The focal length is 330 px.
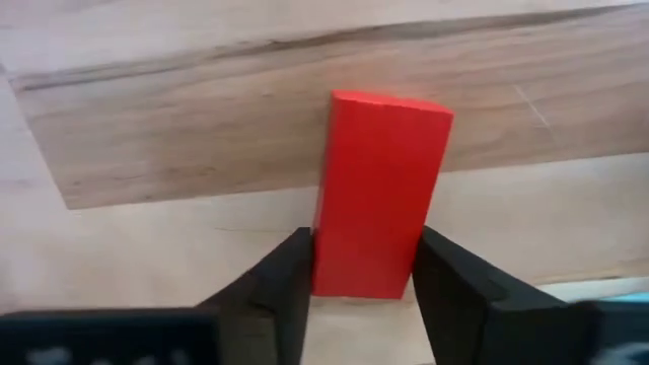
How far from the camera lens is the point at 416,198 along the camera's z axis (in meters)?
0.09

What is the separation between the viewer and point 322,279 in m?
0.10

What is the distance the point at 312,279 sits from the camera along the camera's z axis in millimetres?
97

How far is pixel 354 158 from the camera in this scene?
0.278 feet

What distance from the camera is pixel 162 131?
3.69 inches

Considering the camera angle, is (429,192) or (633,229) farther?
(633,229)

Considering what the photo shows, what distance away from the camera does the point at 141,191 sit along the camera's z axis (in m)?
0.10

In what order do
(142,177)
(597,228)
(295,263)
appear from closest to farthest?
(295,263) → (142,177) → (597,228)

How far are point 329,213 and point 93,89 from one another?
0.236 ft

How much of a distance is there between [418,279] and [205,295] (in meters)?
0.08

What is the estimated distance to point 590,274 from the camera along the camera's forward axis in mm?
131

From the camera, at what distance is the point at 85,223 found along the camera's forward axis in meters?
0.10

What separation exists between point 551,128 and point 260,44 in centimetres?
9.3

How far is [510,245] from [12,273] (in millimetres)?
174

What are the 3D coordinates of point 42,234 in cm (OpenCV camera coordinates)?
(-9.2, 1.6, 10.4)

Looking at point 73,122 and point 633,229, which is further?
point 633,229

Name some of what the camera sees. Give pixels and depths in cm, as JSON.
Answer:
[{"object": "red block", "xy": [376, 193], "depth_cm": 8.9}]

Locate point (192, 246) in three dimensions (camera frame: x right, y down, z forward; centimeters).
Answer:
(-4.7, 2.1, 11.0)
